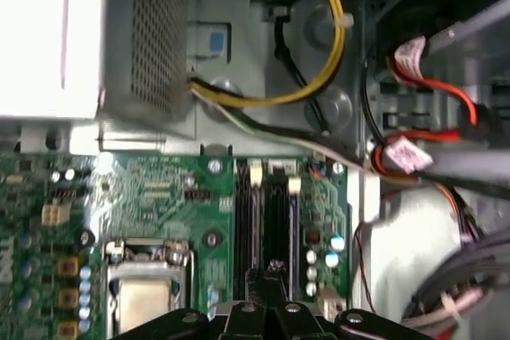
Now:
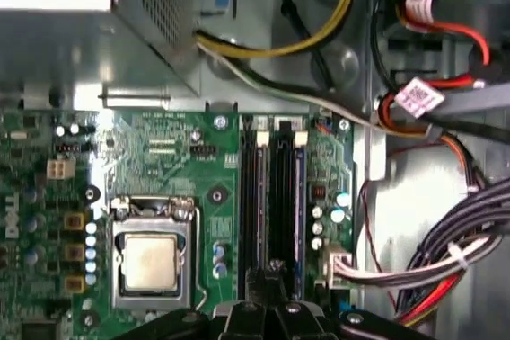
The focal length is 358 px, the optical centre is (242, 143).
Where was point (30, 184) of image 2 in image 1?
[25, 229]
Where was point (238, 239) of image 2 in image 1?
[232, 283]
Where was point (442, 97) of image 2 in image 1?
[430, 158]
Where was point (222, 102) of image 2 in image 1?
[216, 145]
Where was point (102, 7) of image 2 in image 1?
[88, 116]
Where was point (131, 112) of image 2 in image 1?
[127, 156]
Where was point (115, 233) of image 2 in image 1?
[109, 278]
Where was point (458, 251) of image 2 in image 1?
[451, 303]
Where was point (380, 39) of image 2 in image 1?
[372, 84]
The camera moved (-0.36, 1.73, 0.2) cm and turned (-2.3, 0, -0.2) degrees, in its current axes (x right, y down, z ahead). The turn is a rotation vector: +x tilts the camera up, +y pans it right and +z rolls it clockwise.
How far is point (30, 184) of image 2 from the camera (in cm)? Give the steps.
Same point in image 1: (25, 229)
Lens distortion: small
Without the rotation = (25, 229) rotated by (2.3, 0, 0.2) degrees = (27, 213)
Disparity in y = 213 − 184 = 29 px
Pixels from centre = 213 − 143 = 70 px
Depth = (focal length × move down − pixels from centre × move ahead) ÷ disparity = (358 × 1.73 − 70 × 0.2) ÷ 29 = (619.34 − 14) ÷ 29 = 605.34 ÷ 29 = 20.9 cm
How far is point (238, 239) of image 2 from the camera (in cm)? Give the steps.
Same point in image 1: (232, 283)
Lens distortion: small
Without the rotation = (232, 283) rotated by (2.3, 0, 0.2) degrees = (232, 267)
Disparity in y = 267 − 239 = 28 px
Pixels from centre = 267 − 143 = 124 px
Depth = (focal length × move down − pixels from centre × move ahead) ÷ disparity = (358 × 1.73 − 124 × 0.2) ÷ 28 = (619.34 − 24.8) ÷ 28 = 594.54 ÷ 28 = 21.2 cm
